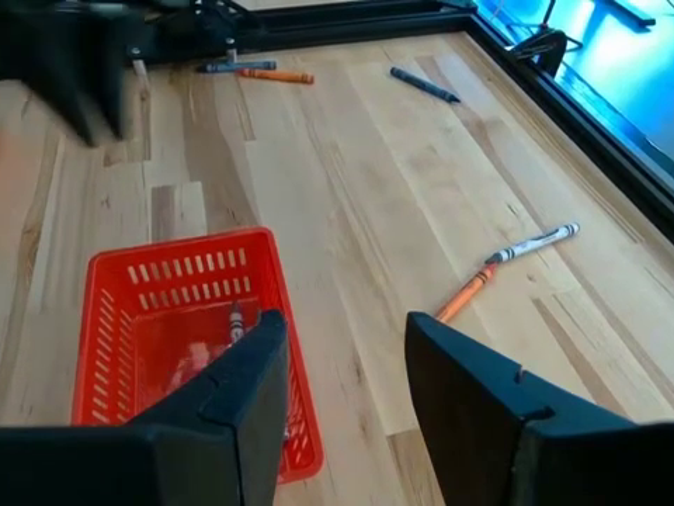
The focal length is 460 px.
Which vertical edge of the picture, left or right, is furthest from the orange crayon near column 480, row 279?
Answer:
left
Suppose the arm on whichever side of the frame is closer handles the red basket near column 166, row 287. Is that the right-side arm?
Answer:
no
Suppose you trimmed away the left half of the picture. Would most of the red basket near column 166, row 287 remain?
Answer:
no
